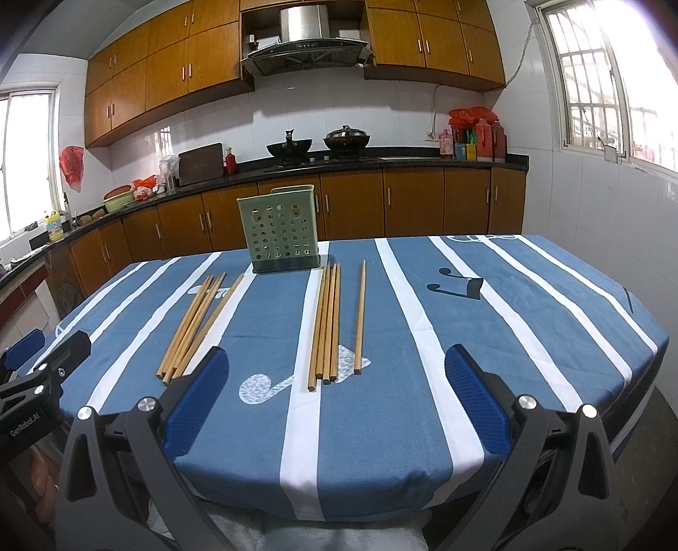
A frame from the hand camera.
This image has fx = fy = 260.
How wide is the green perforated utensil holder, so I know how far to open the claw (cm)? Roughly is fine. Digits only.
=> 13
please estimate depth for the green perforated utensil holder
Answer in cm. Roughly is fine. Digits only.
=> 45
